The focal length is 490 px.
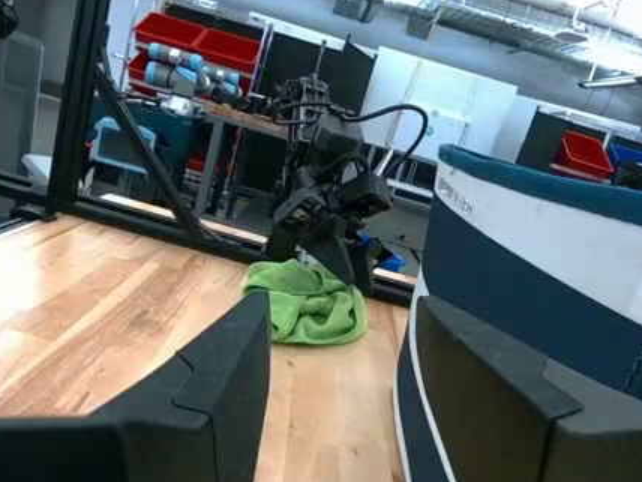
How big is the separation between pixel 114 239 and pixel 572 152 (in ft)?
8.766

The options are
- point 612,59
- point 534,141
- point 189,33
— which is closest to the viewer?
point 189,33

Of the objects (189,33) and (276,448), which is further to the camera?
(189,33)

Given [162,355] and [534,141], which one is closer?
[162,355]

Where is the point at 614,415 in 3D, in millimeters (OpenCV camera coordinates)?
(36, 22, 62)

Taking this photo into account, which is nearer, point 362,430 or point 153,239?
point 362,430

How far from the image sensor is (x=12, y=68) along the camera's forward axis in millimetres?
1366

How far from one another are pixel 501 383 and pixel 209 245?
709mm

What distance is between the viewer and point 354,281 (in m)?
0.605

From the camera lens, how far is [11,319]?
0.448 metres

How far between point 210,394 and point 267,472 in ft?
1.107

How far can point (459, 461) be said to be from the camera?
8.5 cm

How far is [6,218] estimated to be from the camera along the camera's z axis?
66.6 centimetres

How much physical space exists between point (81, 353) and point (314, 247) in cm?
29.4

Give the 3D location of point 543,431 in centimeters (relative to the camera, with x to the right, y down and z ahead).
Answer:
(2.8, 2.4, 6.2)

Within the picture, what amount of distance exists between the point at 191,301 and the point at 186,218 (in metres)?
0.155

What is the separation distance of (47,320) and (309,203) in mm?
314

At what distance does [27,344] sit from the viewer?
0.420 metres

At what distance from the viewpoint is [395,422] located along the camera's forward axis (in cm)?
46.6

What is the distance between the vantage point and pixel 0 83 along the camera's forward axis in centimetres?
132.9

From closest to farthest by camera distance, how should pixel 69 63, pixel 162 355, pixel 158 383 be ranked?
pixel 158 383 < pixel 162 355 < pixel 69 63

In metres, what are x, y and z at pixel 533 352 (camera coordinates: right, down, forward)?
(0.035, 0.018, 0.081)

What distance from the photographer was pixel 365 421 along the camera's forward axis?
46.1 centimetres
